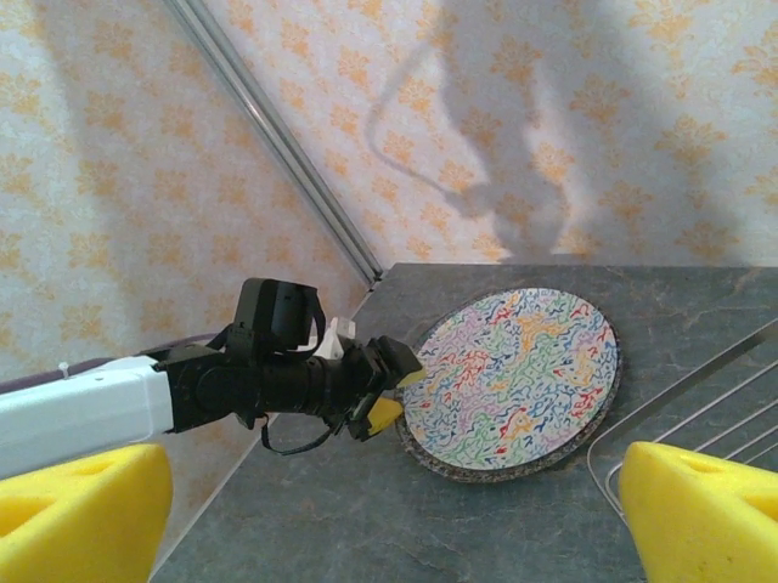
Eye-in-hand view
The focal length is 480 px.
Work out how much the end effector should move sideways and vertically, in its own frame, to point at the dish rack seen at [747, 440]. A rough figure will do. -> 29 cm right and 21 cm down.
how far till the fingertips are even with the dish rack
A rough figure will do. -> 23 cm.
